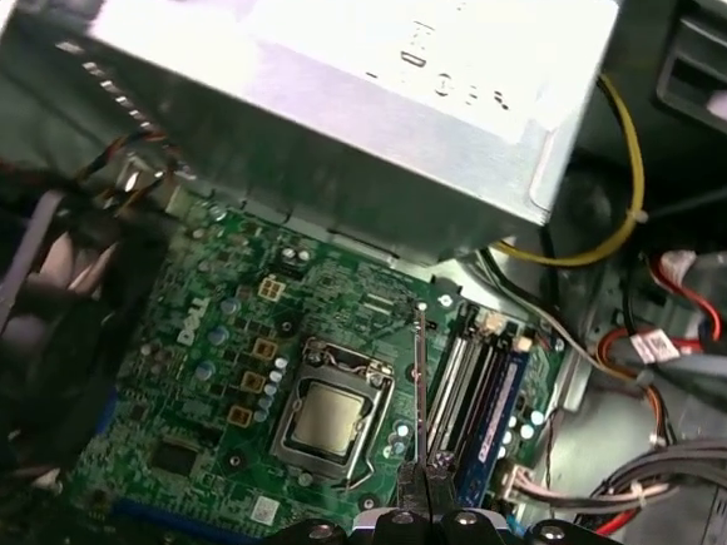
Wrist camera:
After mirroring the image left-to-right, would the CPU socket sit to the left or right of the blue strip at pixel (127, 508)?
1. left
2. right
Answer:
1
Which is nearer the left edge of the frame, the blue strip or the CPU socket?
1. the CPU socket
2. the blue strip
Answer:
2
